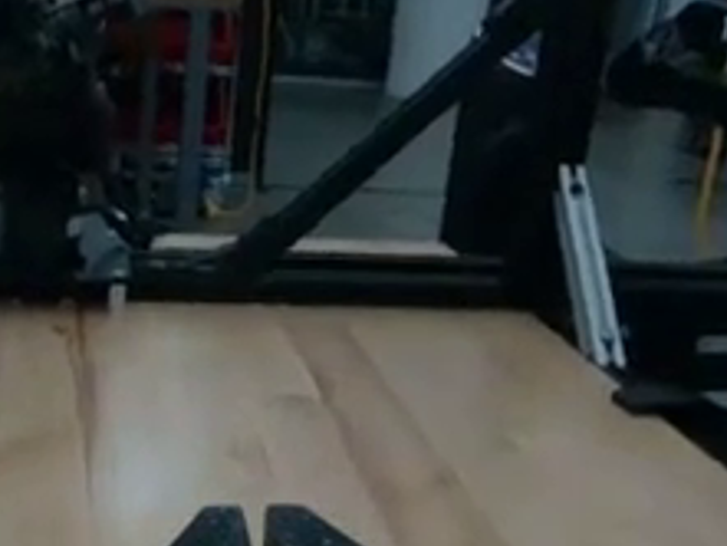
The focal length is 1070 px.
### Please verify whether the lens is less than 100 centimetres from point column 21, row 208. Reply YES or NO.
YES.

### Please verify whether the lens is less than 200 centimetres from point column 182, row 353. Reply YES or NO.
YES.

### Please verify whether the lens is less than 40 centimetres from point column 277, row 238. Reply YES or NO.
NO.

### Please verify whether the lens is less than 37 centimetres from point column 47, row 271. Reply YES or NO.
NO.

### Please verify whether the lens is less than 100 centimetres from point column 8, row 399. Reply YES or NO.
YES.

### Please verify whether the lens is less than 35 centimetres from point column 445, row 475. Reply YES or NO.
NO.

